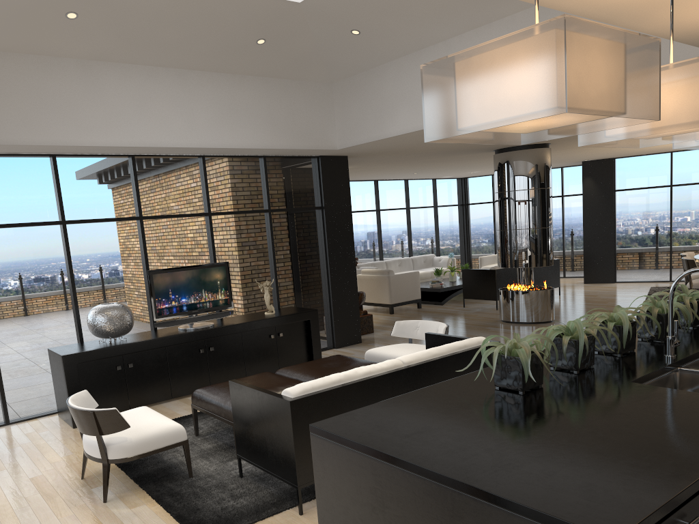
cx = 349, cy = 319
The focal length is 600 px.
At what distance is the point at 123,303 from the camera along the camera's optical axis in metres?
6.92

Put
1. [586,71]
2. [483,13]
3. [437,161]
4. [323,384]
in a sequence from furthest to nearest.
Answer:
[437,161], [483,13], [323,384], [586,71]

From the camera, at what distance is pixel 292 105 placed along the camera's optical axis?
7.35m

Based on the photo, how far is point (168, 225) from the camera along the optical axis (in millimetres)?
7179

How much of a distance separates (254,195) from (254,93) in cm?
132

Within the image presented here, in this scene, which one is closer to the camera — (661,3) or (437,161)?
(661,3)

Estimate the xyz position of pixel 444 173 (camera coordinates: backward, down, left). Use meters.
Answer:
(-13.88, -3.37, -2.19)

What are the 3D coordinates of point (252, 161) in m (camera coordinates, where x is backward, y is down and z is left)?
(-7.79, -2.05, 1.26)

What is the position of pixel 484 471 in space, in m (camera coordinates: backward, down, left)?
(-1.71, 0.43, -0.38)

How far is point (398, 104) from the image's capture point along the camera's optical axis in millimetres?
6831

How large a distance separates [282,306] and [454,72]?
6475 mm

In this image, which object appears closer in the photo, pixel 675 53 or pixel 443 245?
pixel 675 53

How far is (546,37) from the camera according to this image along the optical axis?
1.66 meters

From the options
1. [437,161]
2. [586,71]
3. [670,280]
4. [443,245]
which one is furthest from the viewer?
[443,245]

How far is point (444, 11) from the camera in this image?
5.63m

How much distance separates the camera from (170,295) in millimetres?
6753

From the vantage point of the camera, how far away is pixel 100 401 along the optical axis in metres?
6.16

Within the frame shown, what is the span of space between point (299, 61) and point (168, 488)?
4.98m

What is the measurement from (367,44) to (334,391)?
4324 mm

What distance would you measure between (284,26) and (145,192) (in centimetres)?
242

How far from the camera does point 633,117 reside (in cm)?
187

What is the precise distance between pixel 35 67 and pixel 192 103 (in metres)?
1.55

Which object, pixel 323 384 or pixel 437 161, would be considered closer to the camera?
pixel 323 384
